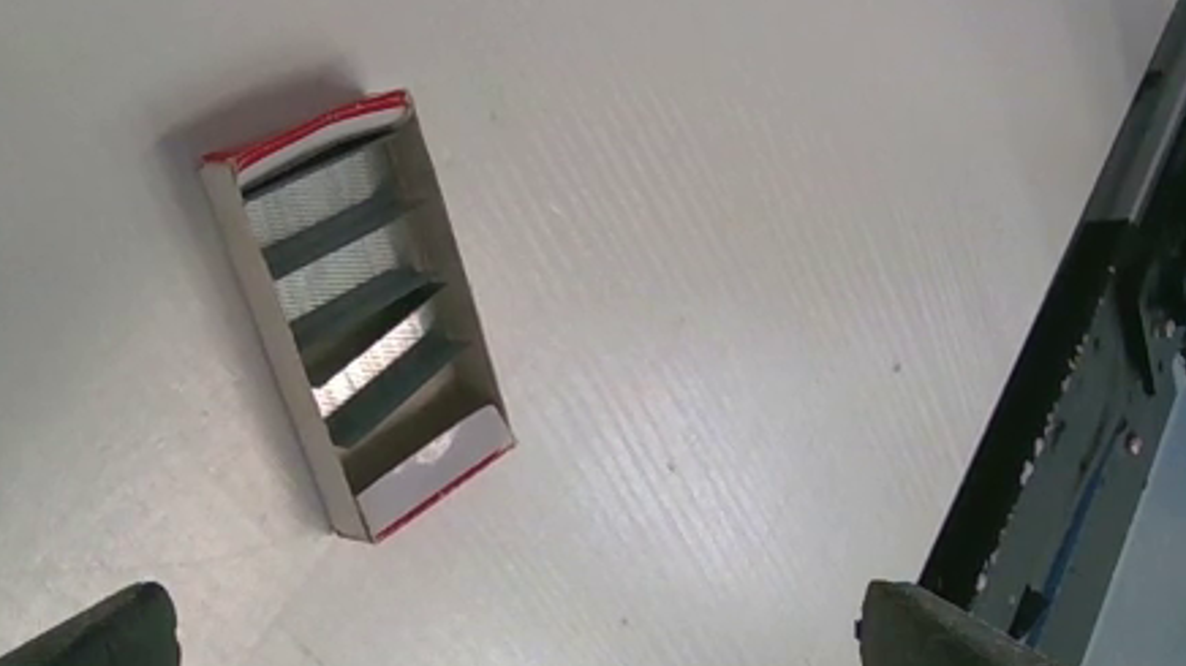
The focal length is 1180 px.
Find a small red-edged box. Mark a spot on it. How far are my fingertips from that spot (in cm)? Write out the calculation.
Where the fingertips would meet: at (517, 614), depth ~ 14.9 cm
Small red-edged box: at (354, 316), depth ~ 19.9 cm
Forward = object depth - fingertip depth = 19.9 - 14.9 = 5.0 cm
Right of the fingertips ~ -2.8 cm
Down from the fingertips ~ -4.5 cm
Straight-line distance = sqrt(forward**2 + right**2 + down**2) = sqrt(5.0**2 + (-2.8)**2 + (-4.5)**2) = 7.3 cm
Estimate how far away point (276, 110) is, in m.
0.187
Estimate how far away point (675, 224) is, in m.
0.268
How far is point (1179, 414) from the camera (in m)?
0.589
